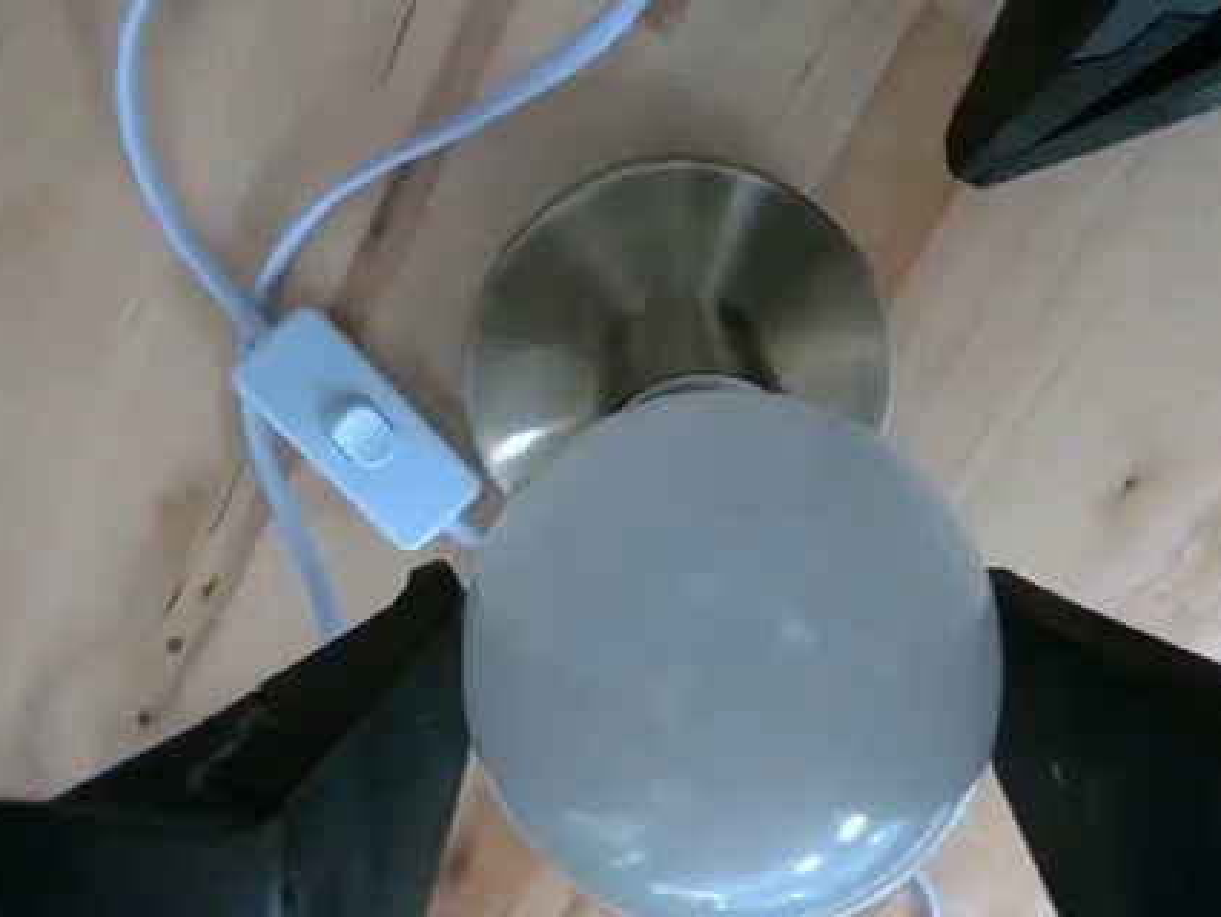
To fit around the lightbulb, the fingers should spread 5.3 cm.
Along the camera's viewing axis, the lightbulb is 8.4 cm out.
